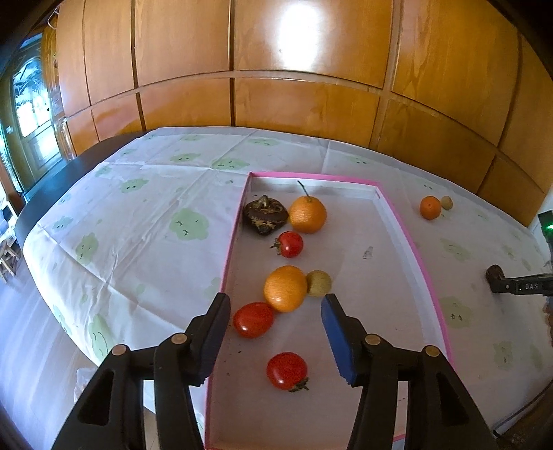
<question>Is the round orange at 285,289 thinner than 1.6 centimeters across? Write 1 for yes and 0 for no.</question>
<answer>0</answer>
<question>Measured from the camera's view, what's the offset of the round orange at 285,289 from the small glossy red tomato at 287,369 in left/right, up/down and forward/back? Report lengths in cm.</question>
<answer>left 0.0 centimeters, then up 4.8 centimeters, then forward 3.2 centimeters</answer>
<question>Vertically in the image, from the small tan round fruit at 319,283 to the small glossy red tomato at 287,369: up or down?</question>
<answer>down</answer>
